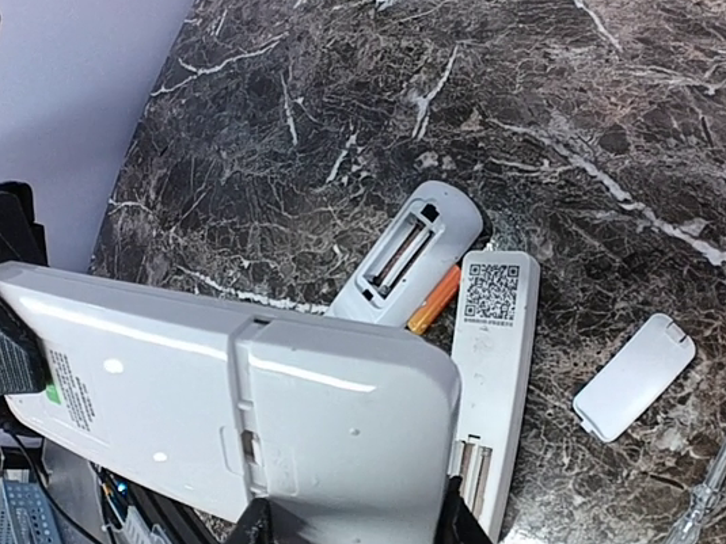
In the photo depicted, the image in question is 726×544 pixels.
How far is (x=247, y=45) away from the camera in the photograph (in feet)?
1.425

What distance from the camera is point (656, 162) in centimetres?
19.1

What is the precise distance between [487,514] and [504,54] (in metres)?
0.252

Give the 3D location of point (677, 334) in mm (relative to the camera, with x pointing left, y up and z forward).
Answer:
(-136, -26, 168)

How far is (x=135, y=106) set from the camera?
591 mm

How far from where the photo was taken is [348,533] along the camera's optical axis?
0.275 feet

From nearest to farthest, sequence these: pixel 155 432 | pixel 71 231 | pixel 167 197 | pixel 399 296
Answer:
pixel 155 432, pixel 399 296, pixel 167 197, pixel 71 231

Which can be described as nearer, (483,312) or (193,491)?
(193,491)

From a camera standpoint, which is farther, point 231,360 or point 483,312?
point 483,312

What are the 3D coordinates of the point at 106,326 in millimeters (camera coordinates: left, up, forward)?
(55, -11, 89)

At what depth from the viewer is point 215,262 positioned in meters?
0.386

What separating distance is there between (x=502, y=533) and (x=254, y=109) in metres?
0.381

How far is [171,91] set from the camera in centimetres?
52.8

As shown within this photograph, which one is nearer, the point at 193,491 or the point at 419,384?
the point at 419,384

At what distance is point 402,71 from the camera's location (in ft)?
0.982

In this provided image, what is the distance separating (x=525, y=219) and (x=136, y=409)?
0.657 ft

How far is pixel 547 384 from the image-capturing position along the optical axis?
207 millimetres

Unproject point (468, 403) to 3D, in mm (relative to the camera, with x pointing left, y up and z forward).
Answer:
(-50, -61, 207)

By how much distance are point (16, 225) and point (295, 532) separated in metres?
0.135

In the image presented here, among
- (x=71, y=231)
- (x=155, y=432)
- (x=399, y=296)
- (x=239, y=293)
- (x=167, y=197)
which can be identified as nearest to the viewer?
(x=155, y=432)

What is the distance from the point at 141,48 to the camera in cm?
56.9

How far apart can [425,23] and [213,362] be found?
0.296 m

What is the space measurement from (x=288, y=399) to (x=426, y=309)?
17.1cm
